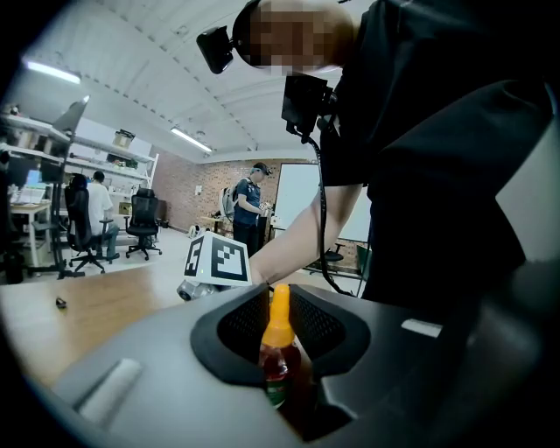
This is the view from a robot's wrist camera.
Of the surface at 167,192 and the surface at 289,148, which one is farther from the camera?
the surface at 167,192
distance from camera to the surface at 241,164? [feet]
about 11.5 ft
Is the surface at 217,202 more distant from the camera than 6 ft? Write 1 for yes and 0 for no.
1
Check whether the surface at 266,237 lies at a greater depth than the surface at 342,263. Write 1 for yes and 0 for no.
1
For this image, is the surface at 178,246 less than 4.7 ft away from the camera? Write 1 for yes and 0 for no.
0
